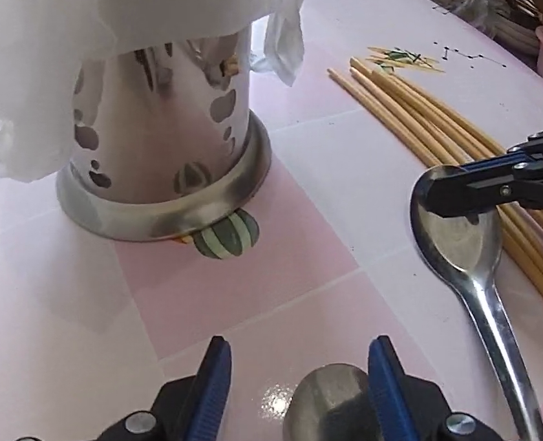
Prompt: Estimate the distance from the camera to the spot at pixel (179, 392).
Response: 3.6 in.

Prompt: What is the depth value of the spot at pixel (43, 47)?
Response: 3.3 in.

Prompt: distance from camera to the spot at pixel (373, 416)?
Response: 5.0 in.

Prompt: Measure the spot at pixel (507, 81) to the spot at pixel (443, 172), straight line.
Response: 8.2 in.

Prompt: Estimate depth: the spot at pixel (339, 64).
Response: 11.4 in.

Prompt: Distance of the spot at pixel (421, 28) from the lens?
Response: 14.2 in.

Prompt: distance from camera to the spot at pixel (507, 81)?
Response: 12.2 in.

